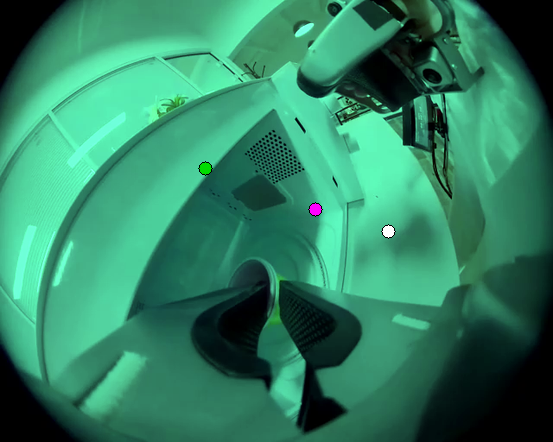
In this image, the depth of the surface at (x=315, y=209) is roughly 22.0 cm.
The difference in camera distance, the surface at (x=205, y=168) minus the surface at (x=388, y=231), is -11.6 cm.
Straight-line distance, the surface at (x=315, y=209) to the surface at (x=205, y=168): 19.4 cm.
